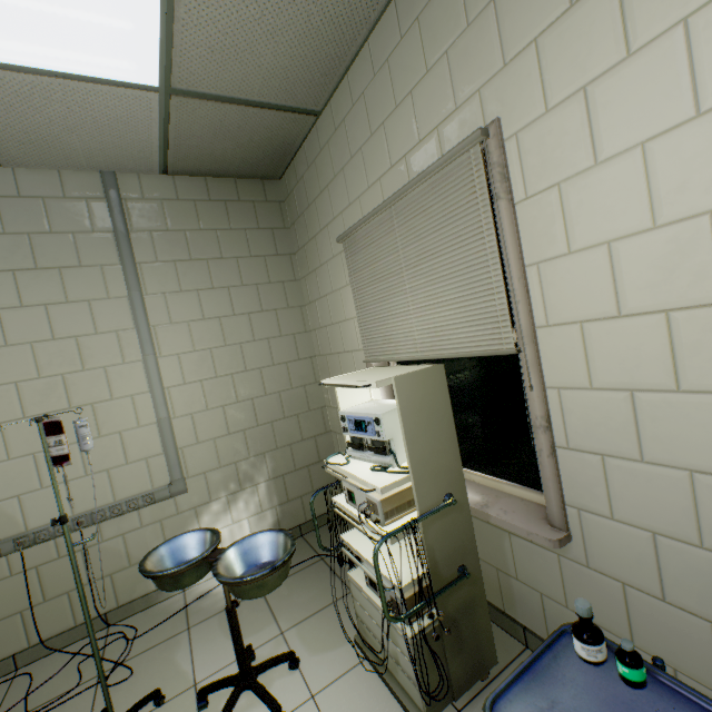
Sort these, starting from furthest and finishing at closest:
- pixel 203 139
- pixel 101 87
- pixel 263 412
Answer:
pixel 263 412
pixel 203 139
pixel 101 87

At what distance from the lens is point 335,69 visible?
6.95ft

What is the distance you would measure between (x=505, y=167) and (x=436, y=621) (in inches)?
75.0

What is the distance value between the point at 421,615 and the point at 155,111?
3.09m

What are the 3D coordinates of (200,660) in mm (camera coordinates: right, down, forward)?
(-923, 1810, 2117)

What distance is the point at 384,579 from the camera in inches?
61.3

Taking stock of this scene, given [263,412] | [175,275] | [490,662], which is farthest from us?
[263,412]

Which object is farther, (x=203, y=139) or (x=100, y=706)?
(x=203, y=139)

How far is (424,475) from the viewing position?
152 centimetres

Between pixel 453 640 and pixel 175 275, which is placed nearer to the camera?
pixel 453 640

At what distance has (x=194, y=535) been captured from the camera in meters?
2.01

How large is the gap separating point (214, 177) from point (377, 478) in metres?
2.90

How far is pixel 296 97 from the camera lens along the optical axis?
2.29m

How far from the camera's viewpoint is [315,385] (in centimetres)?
345

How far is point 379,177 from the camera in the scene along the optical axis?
2.11 meters

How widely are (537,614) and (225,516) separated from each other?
2359mm

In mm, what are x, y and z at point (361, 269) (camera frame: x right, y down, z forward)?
(34, -582, 2404)

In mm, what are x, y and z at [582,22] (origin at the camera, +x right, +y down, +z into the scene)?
(709, -1044, 1115)

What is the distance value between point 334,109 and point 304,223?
93 cm

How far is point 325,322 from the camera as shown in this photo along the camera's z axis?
10.3ft

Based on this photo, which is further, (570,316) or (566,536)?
(566,536)

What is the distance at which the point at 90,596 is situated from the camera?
8.34 ft

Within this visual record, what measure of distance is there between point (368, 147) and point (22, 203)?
2.42m
